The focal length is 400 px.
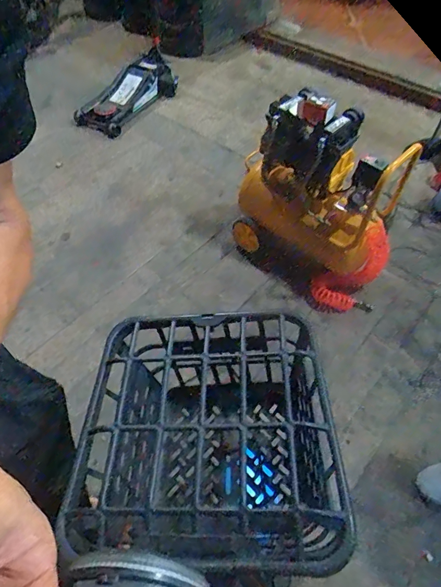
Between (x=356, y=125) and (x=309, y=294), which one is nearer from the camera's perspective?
(x=356, y=125)

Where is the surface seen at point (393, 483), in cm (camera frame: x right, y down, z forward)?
(45.5, 49.9, 105.9)

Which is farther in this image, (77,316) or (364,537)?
(77,316)

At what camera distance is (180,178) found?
5.539ft

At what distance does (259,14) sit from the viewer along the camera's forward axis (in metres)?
1.885

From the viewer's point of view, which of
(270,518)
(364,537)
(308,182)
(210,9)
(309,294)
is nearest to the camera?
(270,518)

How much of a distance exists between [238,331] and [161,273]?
85.7 centimetres

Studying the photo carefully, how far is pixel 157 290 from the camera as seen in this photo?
4.476ft

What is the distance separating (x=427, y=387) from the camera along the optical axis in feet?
4.270

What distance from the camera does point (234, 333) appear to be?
0.575 meters

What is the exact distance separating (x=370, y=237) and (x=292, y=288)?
34.1cm

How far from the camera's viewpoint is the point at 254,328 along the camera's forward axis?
0.568 m

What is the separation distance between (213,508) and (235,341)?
247 mm

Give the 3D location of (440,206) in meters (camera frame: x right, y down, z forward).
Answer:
(0.838, -0.332, 1.536)

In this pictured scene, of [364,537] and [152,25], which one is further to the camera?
[152,25]

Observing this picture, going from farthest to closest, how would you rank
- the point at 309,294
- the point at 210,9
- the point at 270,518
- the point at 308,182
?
the point at 210,9, the point at 309,294, the point at 308,182, the point at 270,518

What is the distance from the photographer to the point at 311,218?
1.319 metres

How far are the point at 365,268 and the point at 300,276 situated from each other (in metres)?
0.232

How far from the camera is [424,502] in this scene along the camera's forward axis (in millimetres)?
1030

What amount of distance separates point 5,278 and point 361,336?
123.2 centimetres

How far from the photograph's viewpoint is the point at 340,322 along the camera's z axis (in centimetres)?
136.2

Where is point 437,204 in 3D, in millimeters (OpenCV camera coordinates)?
(826, -341, 1540)

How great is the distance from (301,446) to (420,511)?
0.684 meters
